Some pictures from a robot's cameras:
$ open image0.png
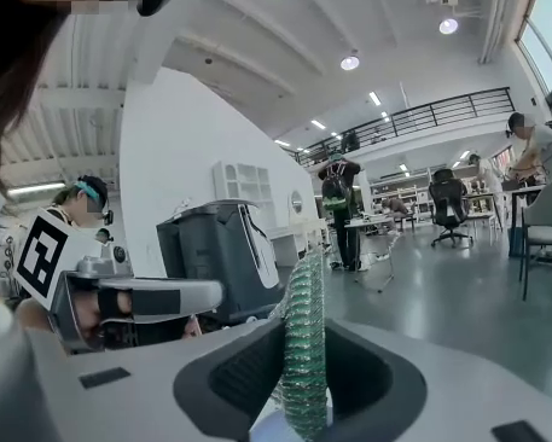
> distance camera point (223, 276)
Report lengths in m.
1.25 meters
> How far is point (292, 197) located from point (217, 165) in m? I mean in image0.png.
1.85 meters
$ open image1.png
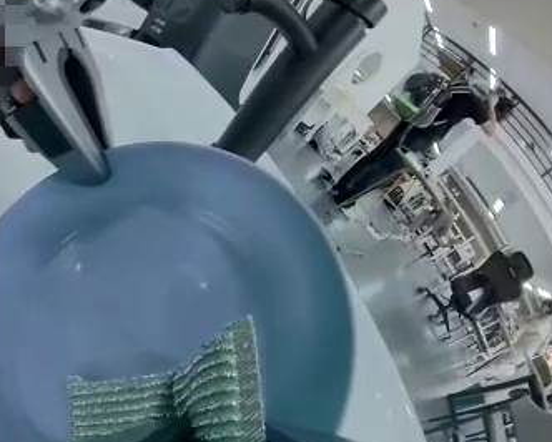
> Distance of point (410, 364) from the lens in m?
1.44 meters
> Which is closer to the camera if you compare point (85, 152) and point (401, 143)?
Point (85, 152)
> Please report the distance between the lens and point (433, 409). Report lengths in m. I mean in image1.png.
1.34 meters
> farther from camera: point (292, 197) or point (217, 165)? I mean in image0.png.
Point (292, 197)
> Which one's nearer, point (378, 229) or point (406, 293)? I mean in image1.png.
Point (406, 293)
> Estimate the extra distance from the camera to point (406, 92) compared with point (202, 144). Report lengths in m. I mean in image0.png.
1.63 meters
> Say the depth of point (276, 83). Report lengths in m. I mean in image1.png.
0.19 meters
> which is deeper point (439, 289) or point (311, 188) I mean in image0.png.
Point (311, 188)
